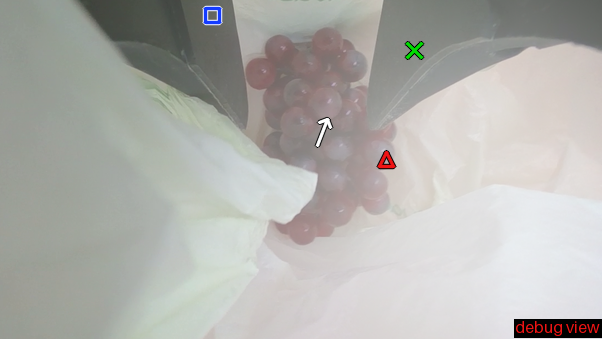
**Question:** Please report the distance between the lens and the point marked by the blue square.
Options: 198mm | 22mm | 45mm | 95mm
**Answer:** 95mm

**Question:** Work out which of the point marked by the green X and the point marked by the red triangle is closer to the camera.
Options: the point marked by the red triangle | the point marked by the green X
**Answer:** the point marked by the green X

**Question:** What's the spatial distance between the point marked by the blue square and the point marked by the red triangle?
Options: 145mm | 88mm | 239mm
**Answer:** 145mm

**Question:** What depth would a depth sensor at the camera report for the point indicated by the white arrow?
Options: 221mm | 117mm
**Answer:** 221mm

